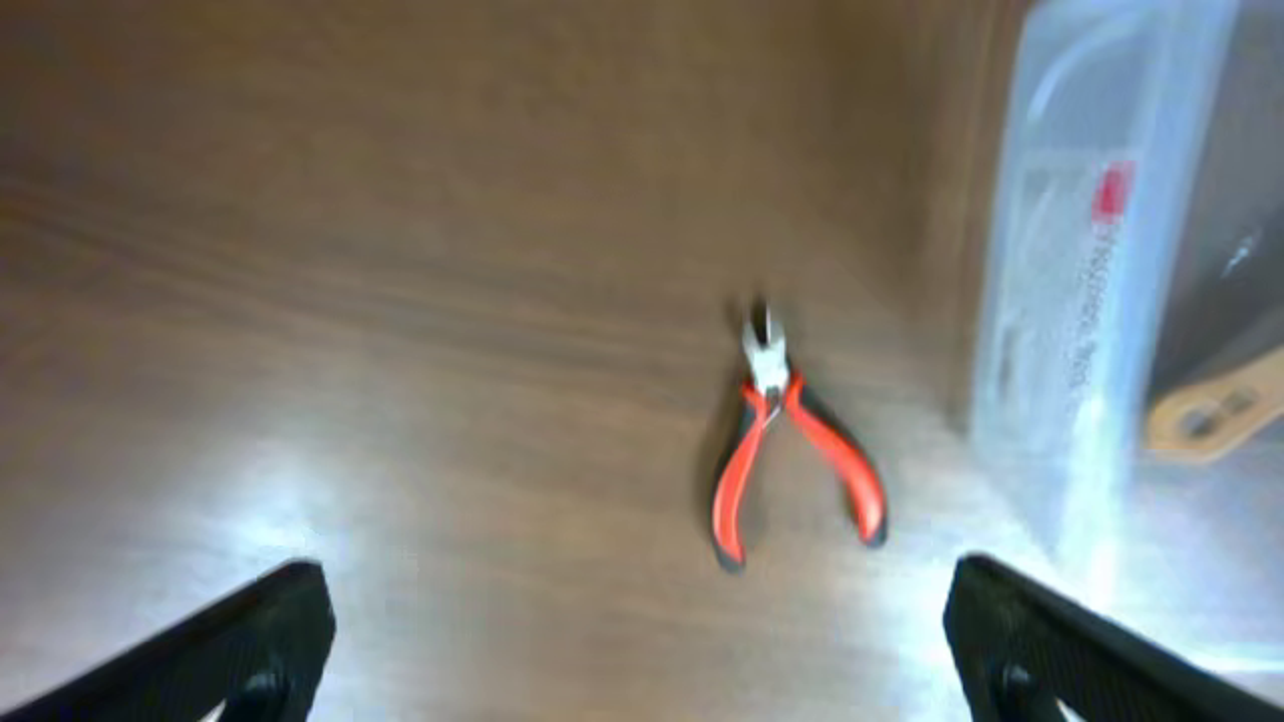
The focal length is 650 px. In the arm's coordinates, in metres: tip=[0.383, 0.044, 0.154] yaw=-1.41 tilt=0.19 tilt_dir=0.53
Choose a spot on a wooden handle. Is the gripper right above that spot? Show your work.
Wooden handle: at (1214, 412)
Where the gripper would land: (671, 336)
Gap right in the picture ≈ 0.188 m
Gap up in the picture ≈ -0.016 m
Picture right, in the arm's axes = (cos(yaw), sin(yaw)) = (cos(-1.41), sin(-1.41)) = (0.160, -0.987)
Picture up, in the arm's axes = (-sin(yaw), cos(yaw)) = (0.987, 0.160)
Move = gap right × picture right + gap up × picture up = 0.188 × (0.160, -0.987) + (-0.016) × (0.987, 0.160) = (0.014, -0.188) m
Goal = tip + move = (0.383, 0.044) + (0.014, -0.188) = (0.397, -0.144) m
Distance to move = √(0.014² + (-0.188)²) = 0.189 m
Lined up (within 0.02 m)? 0.189 ≥ 0.02, so no
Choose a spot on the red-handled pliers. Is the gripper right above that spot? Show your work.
Red-handled pliers: at (773, 388)
Where the gripper would land: (671, 336)
Gap right in the picture ≈ 0.039 m
Gap up in the picture ≈ -0.017 m
Picture right, in the arm's axes = (cos(yaw), sin(yaw)) = (cos(-1.41), sin(-1.41)) = (0.160, -0.987)
Picture up, in the arm's axes = (-sin(yaw), cos(yaw)) = (0.987, 0.160)
Move = gap right × picture right + gap up × picture up = 0.039 × (0.160, -0.987) + (-0.017) × (0.987, 0.160) = (-0.011, -0.041) m
Goal = tip + move = (0.383, 0.044) + (-0.011, -0.041) = (0.372, 0.003) m
Distance to move = √((-0.011)² + (-0.041)²) = 0.042 m
Lined up (within 0.02 m)? 0.042 ≥ 0.02, so no
